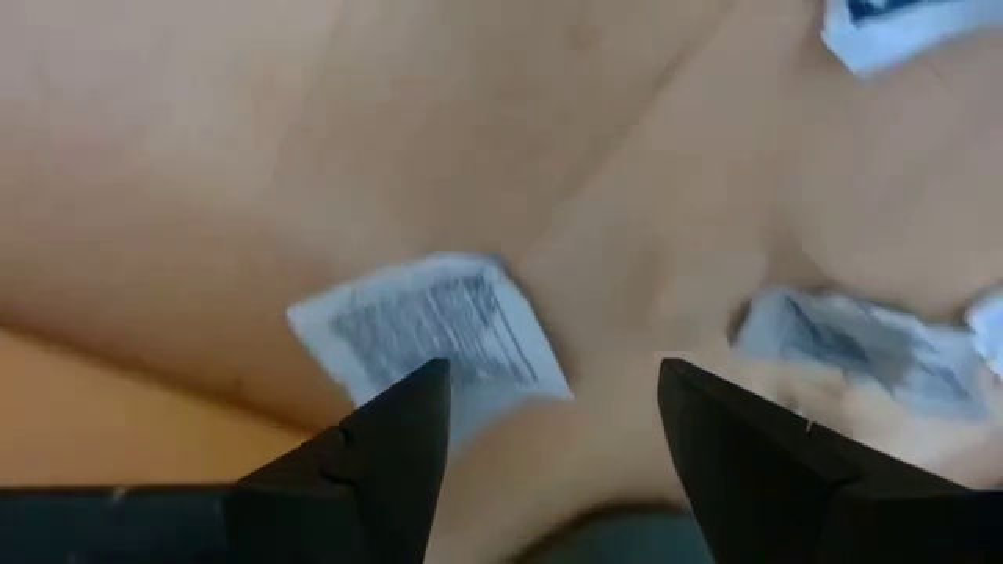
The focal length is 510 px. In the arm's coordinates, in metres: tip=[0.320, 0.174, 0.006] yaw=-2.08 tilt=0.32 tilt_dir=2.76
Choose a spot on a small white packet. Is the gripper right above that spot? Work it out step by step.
Small white packet: pixel (436, 307)
Where the gripper would land: (550, 361)
Offset right in the picture ≈ -0.024 m
Offset up in the picture ≈ 0.015 m
Picture right, in the arm's axes = (cos(yaw), sin(yaw)) = (cos(-2.08), sin(-2.08)) = (-0.487, -0.873)
Picture up, in the arm's axes = (-sin(yaw), cos(yaw)) = (0.873, -0.487)
Move = offset right * picture right + offset up * picture up = -0.024 * (-0.487, -0.873) + 0.015 * (0.873, -0.487) = (0.025, 0.014) m
Target = tip + move = (0.320, 0.174) + (0.025, 0.014) = (0.345, 0.188) m
Distance to move = sqrt(0.025^2 + 0.014^2) = 0.029 m
Lined up (within 0.02 m)? 0.029 >= 0.02, so no
